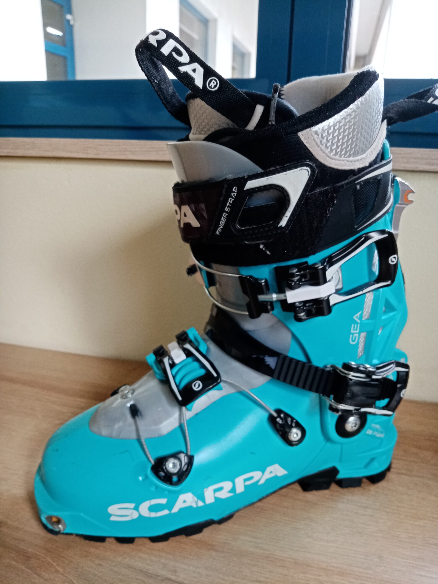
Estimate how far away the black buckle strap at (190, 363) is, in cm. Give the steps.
Edge pixels: (160, 345), (197, 398)
Physical span ≈ 4.2 cm
Span in pixels = √((197 - 160)² + (398 - 345)²) = 65 px
Focal length ≈ 440 px
Depth = focal length · physical span / span in pixels = 440 · 4.2 / 65 = 28.4 cm
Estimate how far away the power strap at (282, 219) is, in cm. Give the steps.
Edge pixels: (180, 231), (391, 195)
Physical span ≈ 13.5 cm
Span in pixels = √((391 - 180)² + (231 - 195)²) = 214 px
Depth = focal length · physical span / span in pixels = 440 · 13.5 / 214 = 27.8 cm
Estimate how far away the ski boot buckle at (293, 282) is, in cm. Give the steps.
Edge pixels: (199, 269), (394, 236)
Physical span ≈ 11.8 cm
Span in pixels = √((394 - 199)² + (269 - 236)²) = 198 px
Depth = focal length · physical span / span in pixels = 440 · 11.8 / 198 = 26.2 cm
